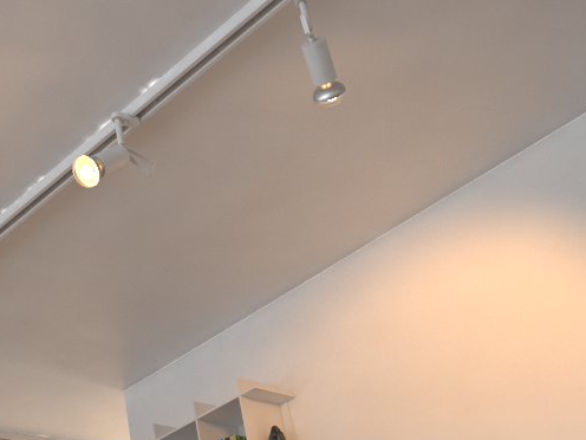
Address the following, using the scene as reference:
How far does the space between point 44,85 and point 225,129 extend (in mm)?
562

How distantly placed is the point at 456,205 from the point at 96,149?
1296 millimetres

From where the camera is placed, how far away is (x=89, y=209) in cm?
335

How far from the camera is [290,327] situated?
4045 mm

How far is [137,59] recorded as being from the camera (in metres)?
2.81

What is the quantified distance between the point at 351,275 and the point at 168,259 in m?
0.69

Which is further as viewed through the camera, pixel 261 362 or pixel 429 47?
pixel 261 362

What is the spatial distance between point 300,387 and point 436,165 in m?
1.00

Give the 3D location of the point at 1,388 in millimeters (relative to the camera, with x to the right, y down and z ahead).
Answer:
(-1231, 704, 4336)

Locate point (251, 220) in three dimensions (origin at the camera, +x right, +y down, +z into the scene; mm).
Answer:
(-143, 4, 3599)

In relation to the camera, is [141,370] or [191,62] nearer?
[191,62]

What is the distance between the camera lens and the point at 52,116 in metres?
2.93

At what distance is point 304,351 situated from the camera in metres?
3.96

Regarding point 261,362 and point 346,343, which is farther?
point 261,362

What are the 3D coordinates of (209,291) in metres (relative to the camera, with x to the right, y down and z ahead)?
(-0.32, 0.27, 3.97)

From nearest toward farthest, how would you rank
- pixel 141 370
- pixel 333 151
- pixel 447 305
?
pixel 333 151 → pixel 447 305 → pixel 141 370

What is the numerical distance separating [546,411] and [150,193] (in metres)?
1.42

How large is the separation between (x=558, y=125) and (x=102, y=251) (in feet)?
5.13

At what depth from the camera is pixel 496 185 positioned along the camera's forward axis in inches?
142

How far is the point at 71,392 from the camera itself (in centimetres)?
451

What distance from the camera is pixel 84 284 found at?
12.3 feet

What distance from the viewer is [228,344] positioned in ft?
13.9

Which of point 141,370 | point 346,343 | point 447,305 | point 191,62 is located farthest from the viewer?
point 141,370
